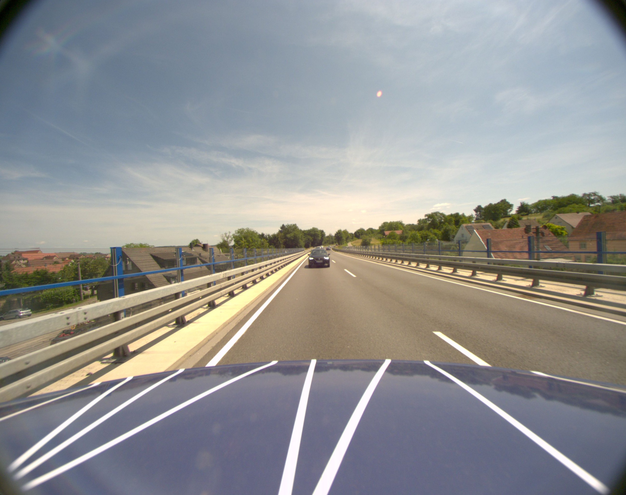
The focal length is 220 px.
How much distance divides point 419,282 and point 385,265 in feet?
29.5

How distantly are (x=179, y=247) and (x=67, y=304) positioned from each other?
1176 inches

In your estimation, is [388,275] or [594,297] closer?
[594,297]

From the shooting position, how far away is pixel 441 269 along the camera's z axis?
1223 cm

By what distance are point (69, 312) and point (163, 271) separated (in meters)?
24.8

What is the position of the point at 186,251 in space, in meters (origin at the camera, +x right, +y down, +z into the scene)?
(-23.54, 0.18, 40.57)

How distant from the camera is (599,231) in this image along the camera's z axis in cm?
4386

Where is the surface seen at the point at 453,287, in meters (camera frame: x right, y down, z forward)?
(5.51, 1.46, 8.68)

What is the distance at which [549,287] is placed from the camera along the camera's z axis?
7.11m

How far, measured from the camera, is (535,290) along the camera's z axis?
22.4 ft

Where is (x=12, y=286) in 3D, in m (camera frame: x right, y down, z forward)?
(-60.28, 7.20, 43.87)

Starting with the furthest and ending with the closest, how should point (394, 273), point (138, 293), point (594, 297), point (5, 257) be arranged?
1. point (5, 257)
2. point (138, 293)
3. point (394, 273)
4. point (594, 297)

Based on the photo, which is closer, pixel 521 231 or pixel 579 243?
pixel 521 231

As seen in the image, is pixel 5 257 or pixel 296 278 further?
pixel 5 257

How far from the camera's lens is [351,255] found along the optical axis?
4136 cm

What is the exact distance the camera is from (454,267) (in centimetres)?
1061

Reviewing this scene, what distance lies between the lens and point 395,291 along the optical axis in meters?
8.19

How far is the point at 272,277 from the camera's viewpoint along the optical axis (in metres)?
12.7

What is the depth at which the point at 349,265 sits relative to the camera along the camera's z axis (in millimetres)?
19791

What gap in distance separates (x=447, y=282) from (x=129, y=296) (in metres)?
38.1

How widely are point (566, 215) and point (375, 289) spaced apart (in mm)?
113315

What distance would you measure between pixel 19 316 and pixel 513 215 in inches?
4550

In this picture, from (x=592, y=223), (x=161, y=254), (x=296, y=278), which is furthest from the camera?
(x=592, y=223)
